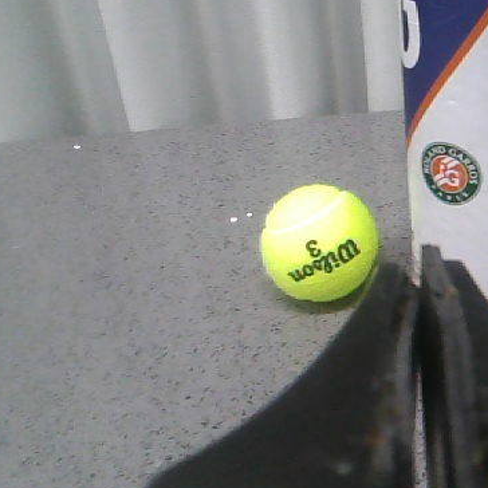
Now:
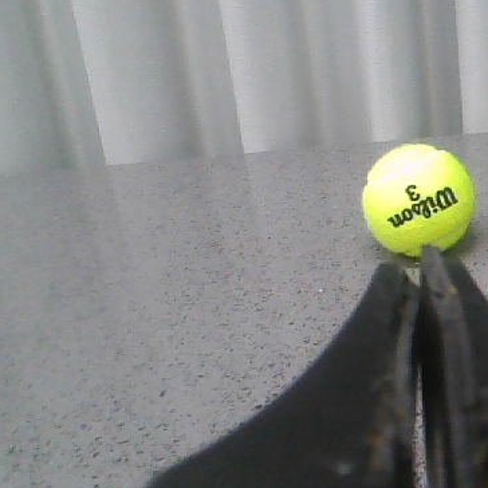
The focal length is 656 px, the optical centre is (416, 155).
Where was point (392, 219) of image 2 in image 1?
[292, 273]
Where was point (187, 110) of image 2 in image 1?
[61, 86]
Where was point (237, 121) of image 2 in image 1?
[121, 99]
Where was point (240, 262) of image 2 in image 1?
[130, 307]
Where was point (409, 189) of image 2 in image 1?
[310, 245]
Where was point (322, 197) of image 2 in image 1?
[219, 206]
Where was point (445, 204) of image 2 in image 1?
[347, 257]
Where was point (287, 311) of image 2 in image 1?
[182, 382]
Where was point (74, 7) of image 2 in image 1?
out of view
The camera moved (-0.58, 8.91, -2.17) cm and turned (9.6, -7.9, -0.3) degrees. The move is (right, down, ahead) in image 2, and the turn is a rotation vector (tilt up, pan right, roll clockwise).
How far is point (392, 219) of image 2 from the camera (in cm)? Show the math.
Same point in image 1: (292, 273)
Lens distortion: small
Corrected for the turn = (292, 273) rotated by (-9.6, 7.9, 0.3) degrees = (380, 388)
Shift in y = 388 - 219 = 169 px
Pixels from centre = 388 - 155 = 233 px
Depth = (focal length * move down - pixels from centre * move ahead) / shift = (656 * 8.91 - 233 * (-2.17)) / 169 = (5844.96 - (-505.61)) / 169 = 6350.57 / 169 = 37.6 cm
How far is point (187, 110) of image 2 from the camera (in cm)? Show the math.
Same point in image 1: (61, 86)
Lens distortion: small
Corrected for the turn = (61, 86) rotated by (-9.6, 7.9, 0.3) degrees = (172, 196)
Shift in y = 196 - 110 = 86 px
Pixels from centre = 196 - 155 = 41 px
Depth = (focal length * move down - pixels from centre * move ahead) / shift = (656 * 8.91 - 41 * (-2.17)) / 86 = (5844.96 - (-88.97)) / 86 = 5933.93 / 86 = 69.0 cm
